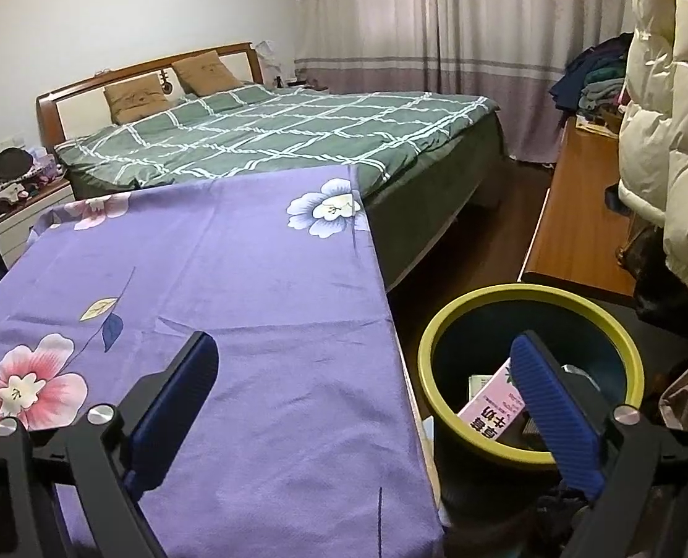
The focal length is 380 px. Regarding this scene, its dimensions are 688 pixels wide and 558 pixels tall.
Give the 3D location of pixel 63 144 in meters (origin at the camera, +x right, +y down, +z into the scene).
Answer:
(-1.751, -0.761, 1.763)

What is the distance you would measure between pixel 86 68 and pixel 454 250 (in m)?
2.585

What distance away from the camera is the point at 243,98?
8.012 feet

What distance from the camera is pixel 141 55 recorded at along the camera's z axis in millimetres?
2088

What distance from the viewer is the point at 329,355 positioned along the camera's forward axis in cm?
29.5

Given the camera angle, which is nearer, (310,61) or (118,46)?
(118,46)

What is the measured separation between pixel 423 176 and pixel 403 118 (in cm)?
53.3

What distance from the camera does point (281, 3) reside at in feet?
9.357

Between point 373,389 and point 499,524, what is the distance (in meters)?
0.348

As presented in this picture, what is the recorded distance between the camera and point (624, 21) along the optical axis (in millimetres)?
1694

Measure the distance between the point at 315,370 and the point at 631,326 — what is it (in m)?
0.595

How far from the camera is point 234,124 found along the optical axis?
1941 mm

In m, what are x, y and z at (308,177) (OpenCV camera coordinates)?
(-0.056, -0.156, 0.572)

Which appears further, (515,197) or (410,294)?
(515,197)

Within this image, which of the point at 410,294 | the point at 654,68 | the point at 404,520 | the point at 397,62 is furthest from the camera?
the point at 397,62

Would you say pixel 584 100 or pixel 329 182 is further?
pixel 584 100

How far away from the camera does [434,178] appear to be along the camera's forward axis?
1.330m

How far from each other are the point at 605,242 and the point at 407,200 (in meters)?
0.646

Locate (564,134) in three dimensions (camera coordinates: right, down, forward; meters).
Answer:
(0.962, -0.608, 1.368)

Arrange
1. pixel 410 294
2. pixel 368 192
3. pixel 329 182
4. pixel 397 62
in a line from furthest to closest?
pixel 397 62, pixel 410 294, pixel 368 192, pixel 329 182

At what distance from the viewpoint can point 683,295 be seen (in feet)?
1.086

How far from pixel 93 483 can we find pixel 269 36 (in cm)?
369.4

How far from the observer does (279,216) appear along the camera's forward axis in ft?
1.656
